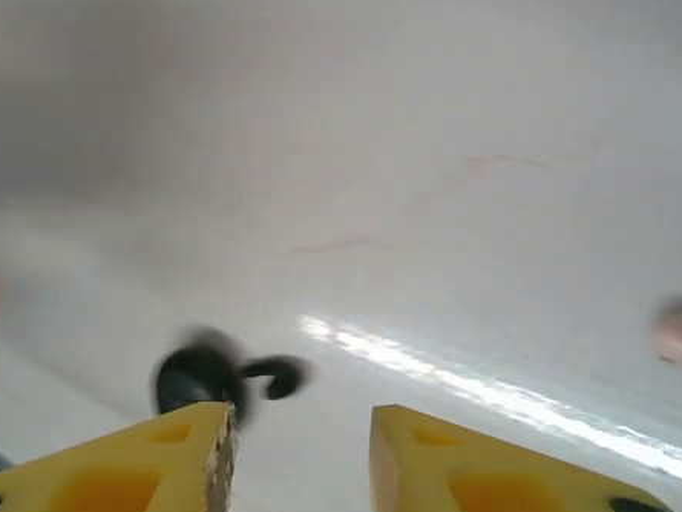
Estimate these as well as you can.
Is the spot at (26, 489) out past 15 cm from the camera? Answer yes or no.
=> no
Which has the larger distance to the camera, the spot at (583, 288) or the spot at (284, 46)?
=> spot at (284, 46)
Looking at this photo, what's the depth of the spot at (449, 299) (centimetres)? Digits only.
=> 21.6
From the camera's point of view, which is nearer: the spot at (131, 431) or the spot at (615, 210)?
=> spot at (131, 431)
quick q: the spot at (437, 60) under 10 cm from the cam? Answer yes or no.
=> no
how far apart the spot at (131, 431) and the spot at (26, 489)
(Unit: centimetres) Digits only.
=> 1.6
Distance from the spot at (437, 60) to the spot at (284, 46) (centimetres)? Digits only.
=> 6.4
